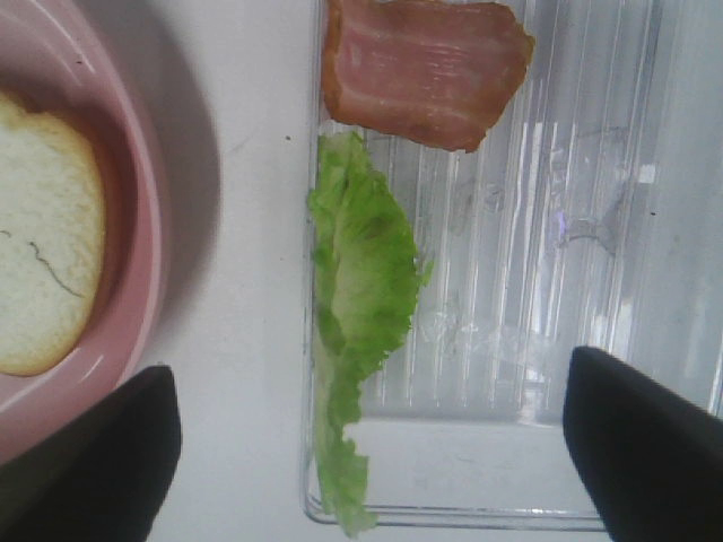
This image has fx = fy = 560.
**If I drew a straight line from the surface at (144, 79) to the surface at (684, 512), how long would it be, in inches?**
7.7in

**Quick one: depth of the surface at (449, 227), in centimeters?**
21.1cm

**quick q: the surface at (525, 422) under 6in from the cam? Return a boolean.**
False

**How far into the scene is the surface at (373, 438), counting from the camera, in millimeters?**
230mm

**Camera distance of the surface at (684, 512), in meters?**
0.081m

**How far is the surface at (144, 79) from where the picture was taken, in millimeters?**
199mm

